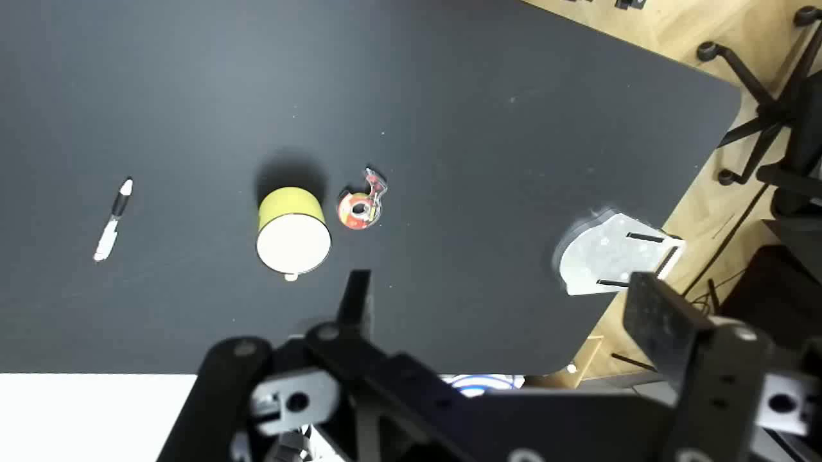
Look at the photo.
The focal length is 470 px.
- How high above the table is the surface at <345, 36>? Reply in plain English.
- The surface at <345, 36> is 0.00 meters above the table.
